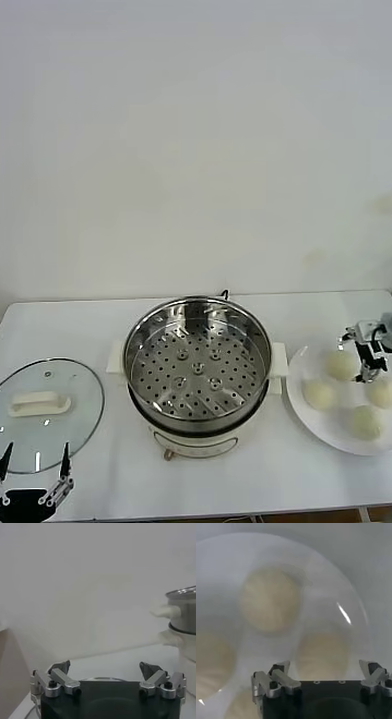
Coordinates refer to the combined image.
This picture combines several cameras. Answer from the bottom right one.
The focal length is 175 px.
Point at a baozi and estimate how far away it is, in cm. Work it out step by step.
Location: (323, 653)
Edges: (297, 656), (348, 655)
Size in pixels = √((348 − 297)² + (656 − 655)²) = 51 px
True size ≈ 8.1 cm
Depth = focal length × true size ÷ size in pixels = 175 × 8.1 ÷ 51 = 27.8 cm
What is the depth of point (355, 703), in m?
0.130
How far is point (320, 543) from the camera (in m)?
0.269
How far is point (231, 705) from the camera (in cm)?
22.7
